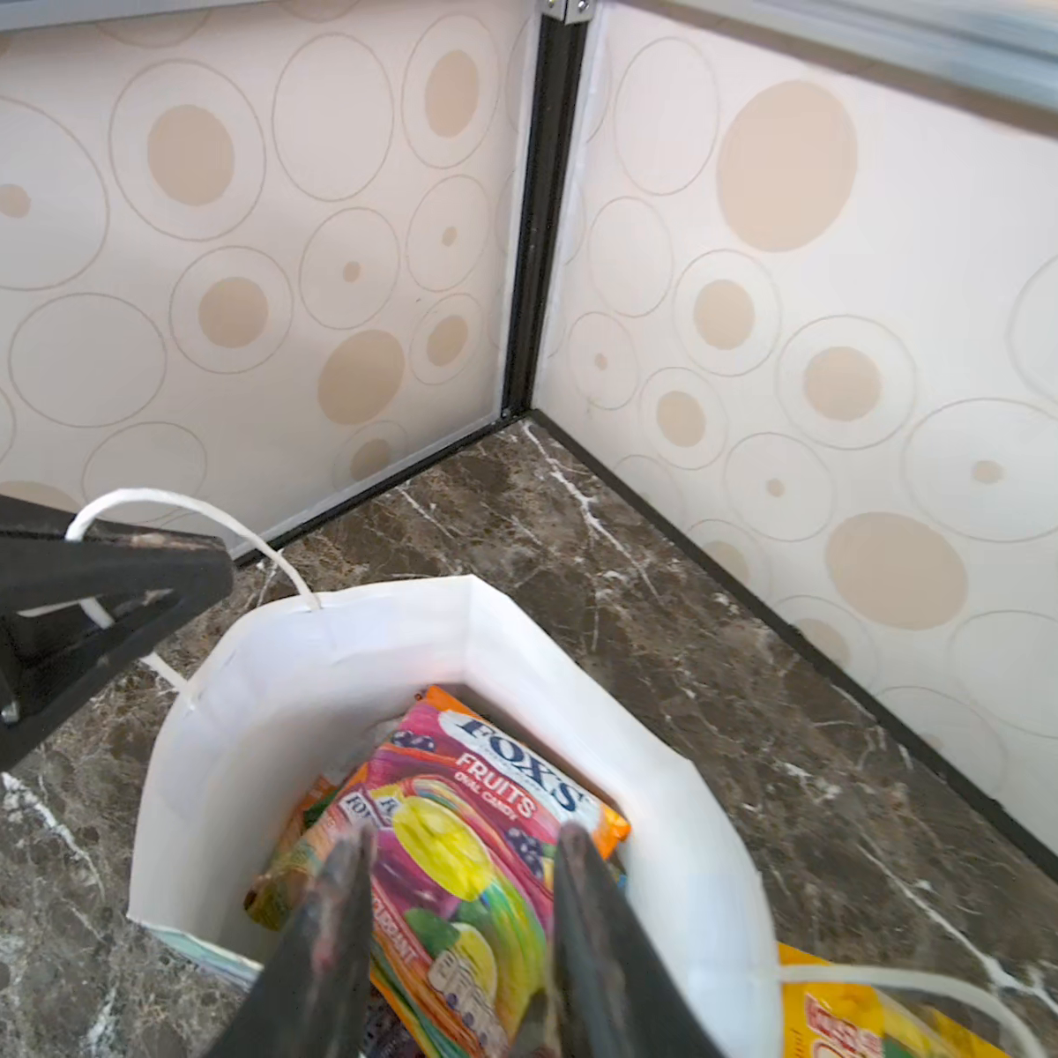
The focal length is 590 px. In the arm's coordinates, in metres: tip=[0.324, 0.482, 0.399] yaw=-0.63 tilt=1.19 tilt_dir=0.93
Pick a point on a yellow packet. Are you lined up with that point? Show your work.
Yellow packet: pixel (841, 1019)
Spot straight below the gripper: (442, 995)
Gap right in the picture ≈ 0.231 m
Gap up in the picture ≈ -0.001 m
Picture right, in the arm's axes = (cos(yaw), sin(yaw)) = (cos(-0.63), sin(-0.63)) = (0.808, -0.589)
Picture up, in the arm's axes = (-sin(yaw), cos(yaw)) = (0.589, 0.808)
Move = gap right × picture right + gap up × picture up = 0.231 × (0.808, -0.589) + (-0.001) × (0.589, 0.808) = (0.186, -0.137) m
Target = tip + move = (0.324, 0.482) + (0.186, -0.137) = (0.510, 0.345) m
Length of the move = √(0.186² + (-0.137)²) = 0.231 m
Lined up (within 0.02 m)? 0.231 ≥ 0.02, so no
